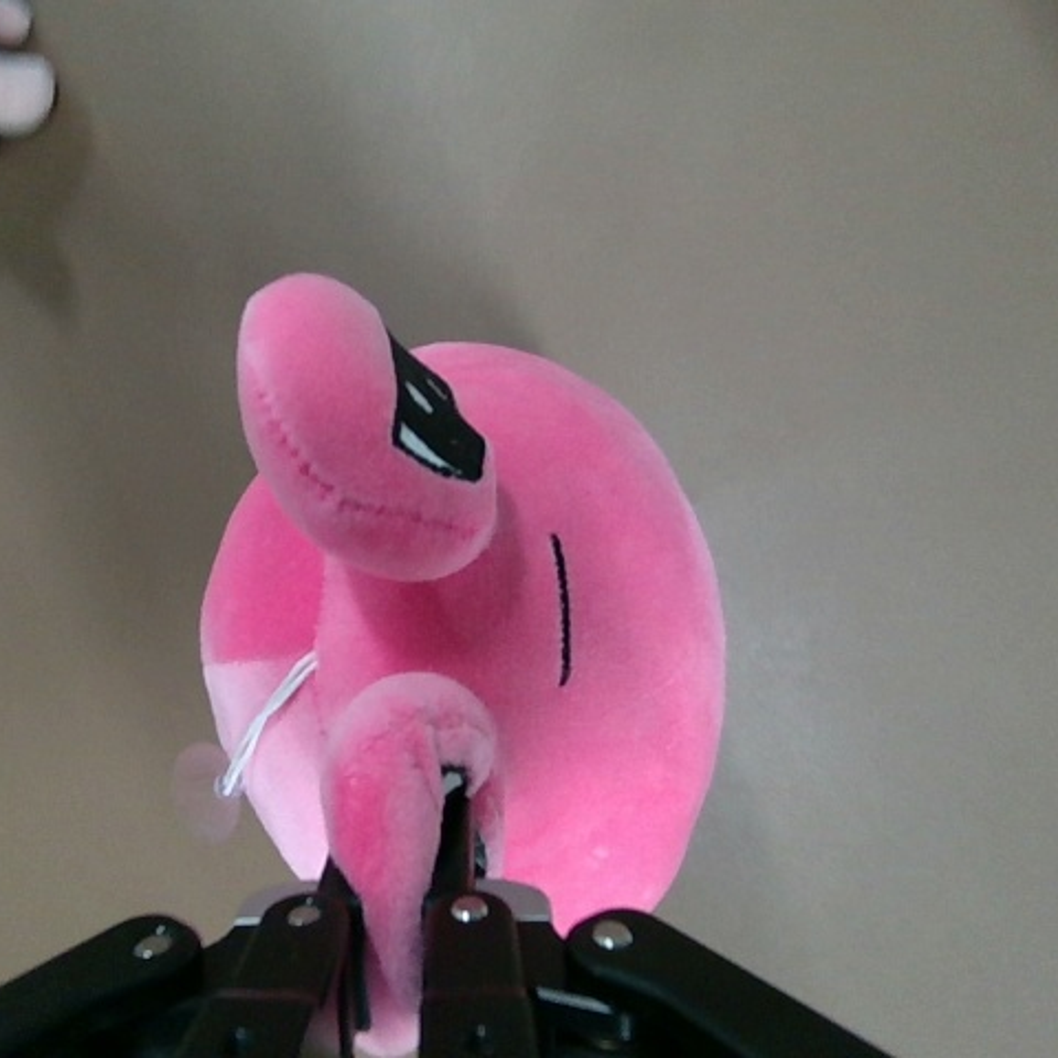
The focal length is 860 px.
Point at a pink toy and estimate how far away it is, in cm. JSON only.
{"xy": [461, 530], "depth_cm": 15.4}
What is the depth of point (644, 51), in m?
0.463
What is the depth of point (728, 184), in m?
0.457
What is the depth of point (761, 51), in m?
0.453
